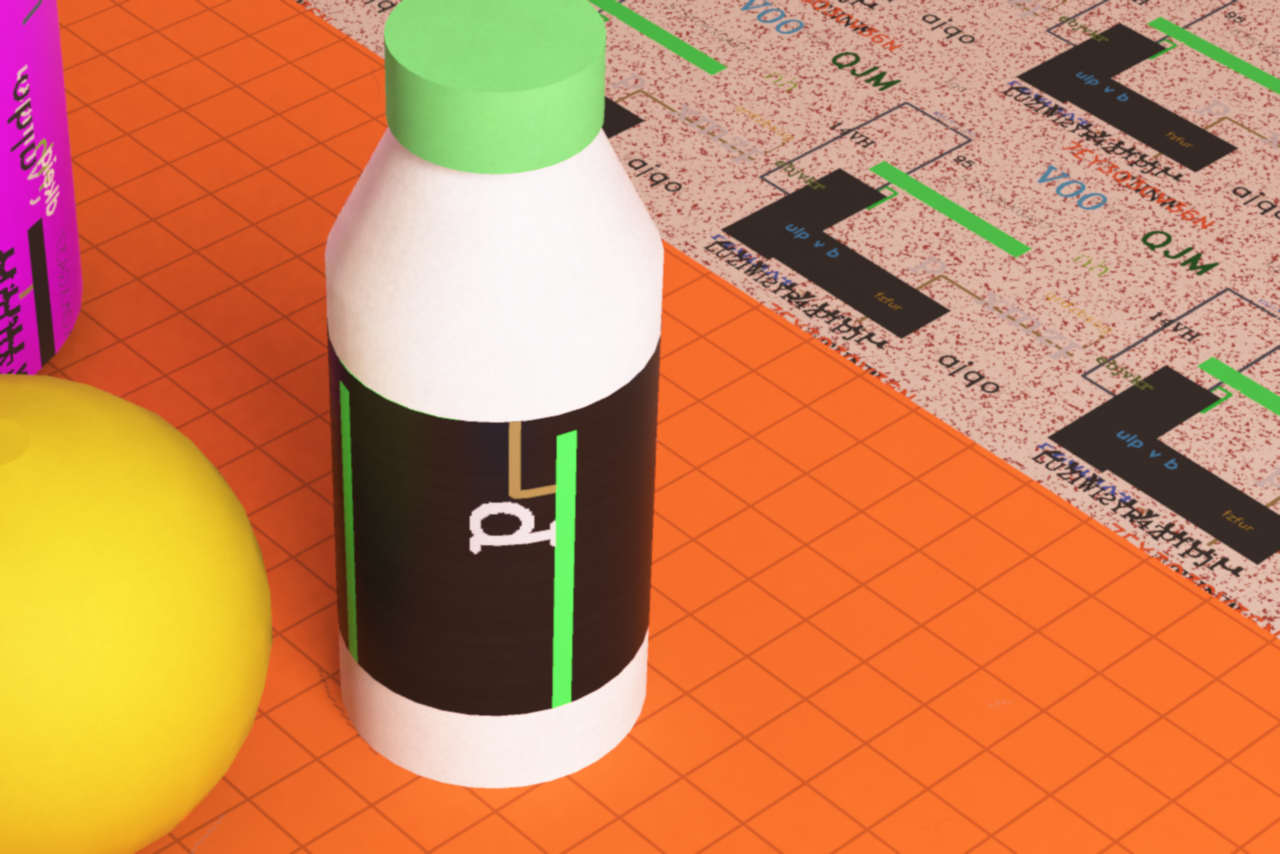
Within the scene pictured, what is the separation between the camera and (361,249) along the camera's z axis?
465 millimetres

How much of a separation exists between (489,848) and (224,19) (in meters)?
0.24

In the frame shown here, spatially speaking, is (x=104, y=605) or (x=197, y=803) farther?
(x=197, y=803)

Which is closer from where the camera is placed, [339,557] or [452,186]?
[452,186]

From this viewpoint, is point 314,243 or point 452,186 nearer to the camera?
point 452,186

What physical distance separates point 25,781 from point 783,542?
0.15 m

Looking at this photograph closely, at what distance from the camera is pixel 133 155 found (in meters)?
0.64

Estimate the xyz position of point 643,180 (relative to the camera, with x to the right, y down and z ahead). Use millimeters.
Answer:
(2, -138, 1883)

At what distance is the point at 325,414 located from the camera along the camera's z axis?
58.0 cm

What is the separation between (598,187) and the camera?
46.2 cm

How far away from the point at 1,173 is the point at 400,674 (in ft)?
0.37

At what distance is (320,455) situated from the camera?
22.50 inches

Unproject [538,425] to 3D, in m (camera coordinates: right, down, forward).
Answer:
(-0.014, 0.000, 0.468)

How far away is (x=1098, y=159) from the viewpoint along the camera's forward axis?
6.274ft

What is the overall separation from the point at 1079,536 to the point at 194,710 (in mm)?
167

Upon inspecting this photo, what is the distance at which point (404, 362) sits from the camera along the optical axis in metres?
0.46

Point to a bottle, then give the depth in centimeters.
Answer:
(494,402), 46.4 centimeters

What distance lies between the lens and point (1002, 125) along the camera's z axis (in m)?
1.94
